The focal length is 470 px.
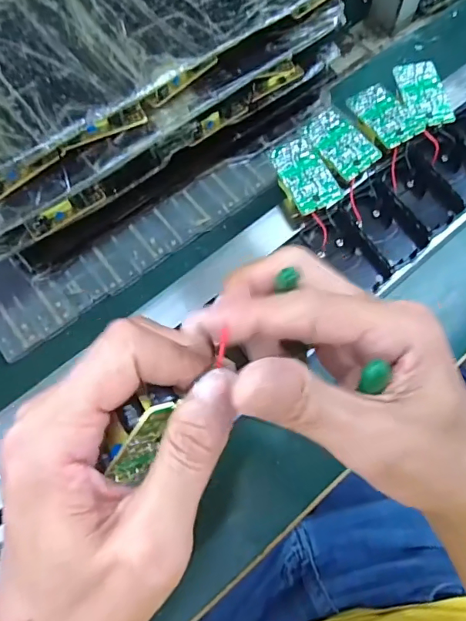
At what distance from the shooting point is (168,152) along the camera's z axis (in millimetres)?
398

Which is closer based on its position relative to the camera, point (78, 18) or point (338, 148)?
point (78, 18)

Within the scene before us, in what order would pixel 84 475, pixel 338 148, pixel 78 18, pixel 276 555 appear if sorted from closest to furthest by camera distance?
pixel 84 475
pixel 78 18
pixel 338 148
pixel 276 555

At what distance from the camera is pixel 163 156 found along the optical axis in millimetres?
396

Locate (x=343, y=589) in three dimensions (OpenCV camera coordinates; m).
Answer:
(0.110, 0.274, 0.470)

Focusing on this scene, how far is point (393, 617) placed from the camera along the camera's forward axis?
17.41 inches

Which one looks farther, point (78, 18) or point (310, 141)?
point (310, 141)

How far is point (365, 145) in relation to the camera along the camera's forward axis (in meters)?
0.372

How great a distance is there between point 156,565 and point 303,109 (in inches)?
17.35

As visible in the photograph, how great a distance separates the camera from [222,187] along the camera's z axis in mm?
455

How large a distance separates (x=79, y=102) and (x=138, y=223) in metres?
0.150

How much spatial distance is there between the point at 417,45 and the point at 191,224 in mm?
343

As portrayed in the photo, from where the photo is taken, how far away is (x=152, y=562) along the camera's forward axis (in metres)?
0.156

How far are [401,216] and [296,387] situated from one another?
0.254 meters

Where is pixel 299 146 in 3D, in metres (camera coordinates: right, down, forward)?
(0.054, -0.134, 0.374)

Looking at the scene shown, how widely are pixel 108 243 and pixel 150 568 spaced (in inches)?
13.05

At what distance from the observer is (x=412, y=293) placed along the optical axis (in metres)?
0.420

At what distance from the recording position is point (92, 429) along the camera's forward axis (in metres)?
0.168

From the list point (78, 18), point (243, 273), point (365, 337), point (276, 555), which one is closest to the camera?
point (365, 337)

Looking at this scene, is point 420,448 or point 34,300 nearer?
point 420,448

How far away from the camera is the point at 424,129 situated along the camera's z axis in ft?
1.216

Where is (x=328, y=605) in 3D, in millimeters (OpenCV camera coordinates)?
(92, 281, 459)

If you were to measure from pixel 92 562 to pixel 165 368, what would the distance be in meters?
0.065
